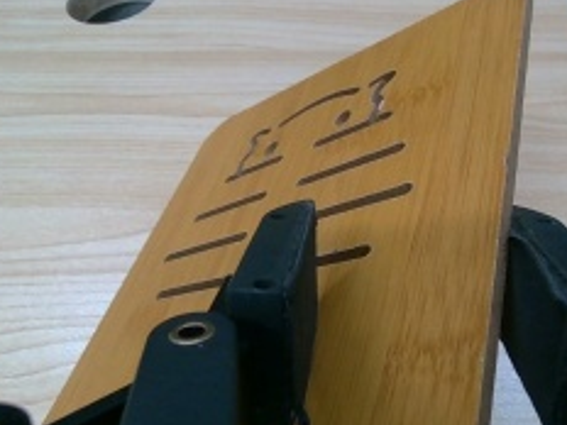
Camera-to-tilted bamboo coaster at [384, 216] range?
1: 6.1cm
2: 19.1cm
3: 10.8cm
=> 3
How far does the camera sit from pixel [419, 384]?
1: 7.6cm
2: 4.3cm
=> 1
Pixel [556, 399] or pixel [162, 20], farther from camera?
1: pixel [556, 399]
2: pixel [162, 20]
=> 2
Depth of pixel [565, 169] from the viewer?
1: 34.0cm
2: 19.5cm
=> 2
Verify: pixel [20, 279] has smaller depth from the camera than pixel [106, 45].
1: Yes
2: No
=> 1
